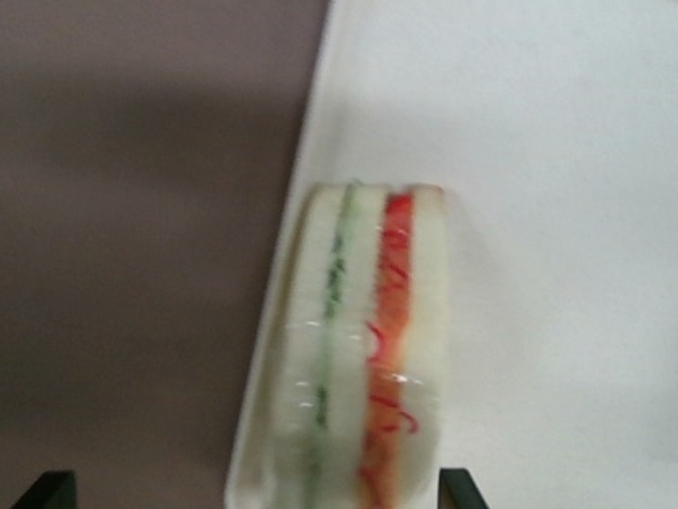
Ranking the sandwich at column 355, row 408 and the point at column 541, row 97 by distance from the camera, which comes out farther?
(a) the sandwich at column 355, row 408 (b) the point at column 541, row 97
b
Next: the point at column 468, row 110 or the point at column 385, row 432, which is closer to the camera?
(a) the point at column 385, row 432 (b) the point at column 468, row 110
a
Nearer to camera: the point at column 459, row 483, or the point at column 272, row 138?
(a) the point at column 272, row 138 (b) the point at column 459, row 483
b
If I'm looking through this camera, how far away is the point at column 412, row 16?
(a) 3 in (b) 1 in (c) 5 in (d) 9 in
d
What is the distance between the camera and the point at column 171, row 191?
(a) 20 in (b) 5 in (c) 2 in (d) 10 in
d
